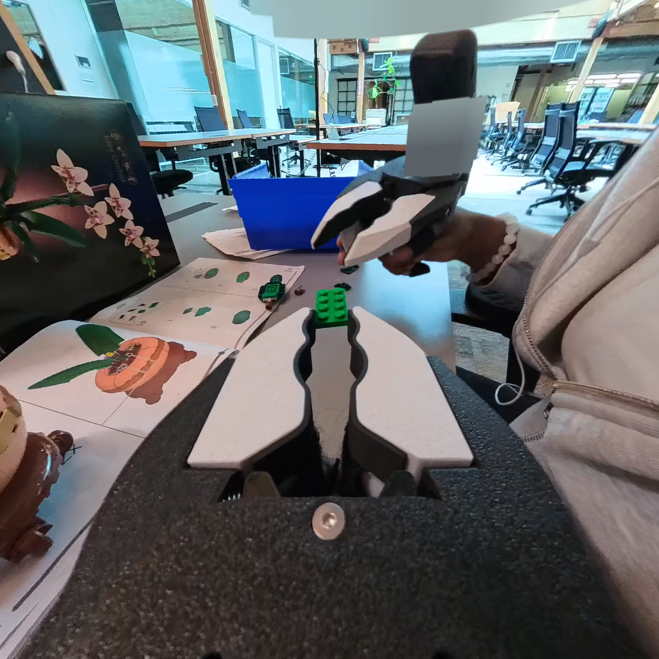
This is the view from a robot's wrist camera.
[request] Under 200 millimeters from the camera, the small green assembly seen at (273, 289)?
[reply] No
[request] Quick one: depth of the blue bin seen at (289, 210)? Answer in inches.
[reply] 15.8 inches
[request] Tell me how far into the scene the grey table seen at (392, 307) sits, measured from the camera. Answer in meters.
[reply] 0.317 meters
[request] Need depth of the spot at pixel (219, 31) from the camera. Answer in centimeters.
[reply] 454.2 centimeters
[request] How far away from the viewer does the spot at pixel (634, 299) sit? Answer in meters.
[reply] 0.162 meters
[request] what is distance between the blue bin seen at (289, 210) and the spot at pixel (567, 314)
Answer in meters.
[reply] 0.346 meters
